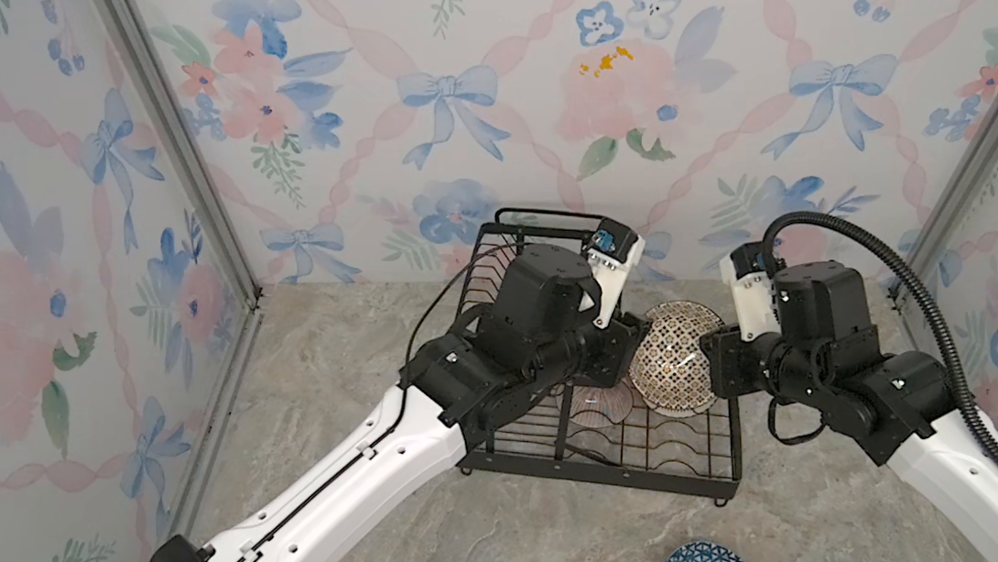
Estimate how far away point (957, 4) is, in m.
0.892
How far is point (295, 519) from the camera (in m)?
0.445
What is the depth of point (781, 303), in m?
0.577
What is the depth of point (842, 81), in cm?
97.2
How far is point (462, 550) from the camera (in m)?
0.924
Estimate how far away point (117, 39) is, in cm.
87.5
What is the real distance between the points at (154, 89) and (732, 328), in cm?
83.3
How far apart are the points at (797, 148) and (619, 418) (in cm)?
50.0
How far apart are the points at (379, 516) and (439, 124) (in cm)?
71.3
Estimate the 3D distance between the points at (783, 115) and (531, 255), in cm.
66.9
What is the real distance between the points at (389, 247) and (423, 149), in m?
0.206
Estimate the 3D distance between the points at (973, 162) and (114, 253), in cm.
122.5
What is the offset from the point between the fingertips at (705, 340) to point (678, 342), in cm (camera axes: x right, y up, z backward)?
-2.9, -0.2, -0.7
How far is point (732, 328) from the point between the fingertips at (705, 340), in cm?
9.9
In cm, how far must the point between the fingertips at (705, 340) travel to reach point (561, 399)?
18.2
